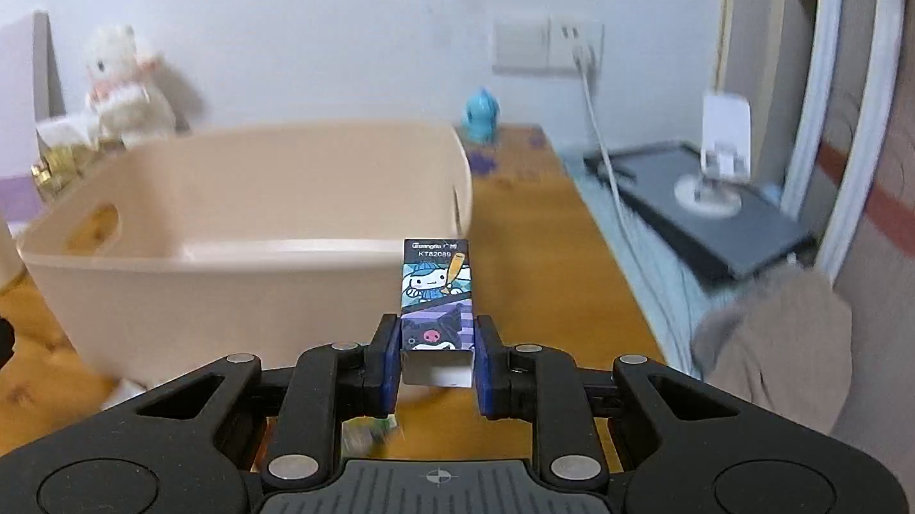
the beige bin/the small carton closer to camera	small carton
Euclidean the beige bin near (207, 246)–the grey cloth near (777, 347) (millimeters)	582
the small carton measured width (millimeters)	21
